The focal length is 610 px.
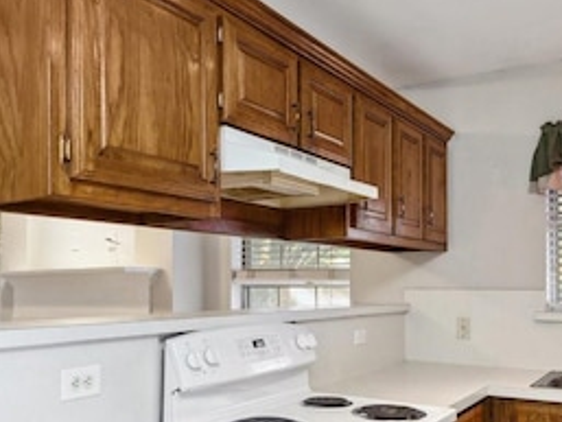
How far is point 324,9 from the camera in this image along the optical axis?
2.76m

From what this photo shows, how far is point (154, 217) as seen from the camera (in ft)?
7.27

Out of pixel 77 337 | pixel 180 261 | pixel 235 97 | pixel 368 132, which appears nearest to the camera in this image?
pixel 77 337

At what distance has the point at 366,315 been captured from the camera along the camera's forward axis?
2942mm

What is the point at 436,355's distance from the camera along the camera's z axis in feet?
10.9

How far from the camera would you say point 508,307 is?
10.4 ft

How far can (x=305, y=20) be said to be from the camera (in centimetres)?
288

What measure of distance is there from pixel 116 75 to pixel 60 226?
3.52 metres

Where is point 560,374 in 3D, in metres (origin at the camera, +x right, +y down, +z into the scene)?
(1.36, 0.80, 2.88)

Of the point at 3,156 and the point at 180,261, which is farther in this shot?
the point at 180,261

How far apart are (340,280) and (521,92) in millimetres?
1656

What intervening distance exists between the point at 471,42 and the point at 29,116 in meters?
2.22

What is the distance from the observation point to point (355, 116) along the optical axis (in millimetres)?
2684

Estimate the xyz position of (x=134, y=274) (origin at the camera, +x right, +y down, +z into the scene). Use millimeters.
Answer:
(-1038, 468, 4373)

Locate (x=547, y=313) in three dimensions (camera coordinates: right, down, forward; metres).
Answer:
(1.37, 0.54, 3.07)

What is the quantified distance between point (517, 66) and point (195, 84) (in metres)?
2.12

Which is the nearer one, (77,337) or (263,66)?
(77,337)

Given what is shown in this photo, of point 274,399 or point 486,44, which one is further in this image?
point 486,44

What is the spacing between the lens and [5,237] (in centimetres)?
508

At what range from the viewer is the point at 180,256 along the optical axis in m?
4.37

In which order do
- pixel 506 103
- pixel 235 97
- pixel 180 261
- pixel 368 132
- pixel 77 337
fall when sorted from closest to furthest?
pixel 77 337
pixel 235 97
pixel 368 132
pixel 506 103
pixel 180 261

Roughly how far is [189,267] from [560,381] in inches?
103

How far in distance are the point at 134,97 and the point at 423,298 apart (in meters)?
2.27
